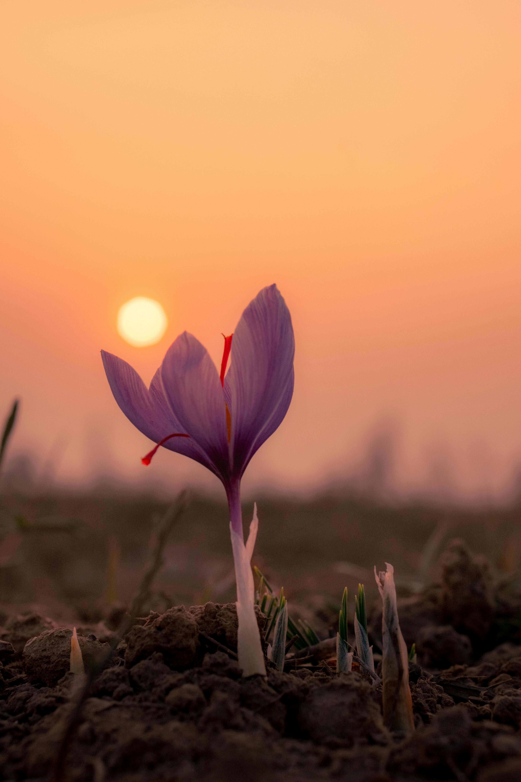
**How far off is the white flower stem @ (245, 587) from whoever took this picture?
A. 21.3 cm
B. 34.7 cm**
A

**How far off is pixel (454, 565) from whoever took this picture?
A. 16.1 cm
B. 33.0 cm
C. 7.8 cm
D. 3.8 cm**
B

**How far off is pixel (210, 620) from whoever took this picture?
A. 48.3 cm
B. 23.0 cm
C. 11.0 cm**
B

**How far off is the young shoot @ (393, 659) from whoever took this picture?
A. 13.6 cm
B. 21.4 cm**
B

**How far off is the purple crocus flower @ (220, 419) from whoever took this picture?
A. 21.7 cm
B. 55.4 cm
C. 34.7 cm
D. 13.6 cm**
A

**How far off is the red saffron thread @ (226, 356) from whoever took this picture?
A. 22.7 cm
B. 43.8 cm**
A

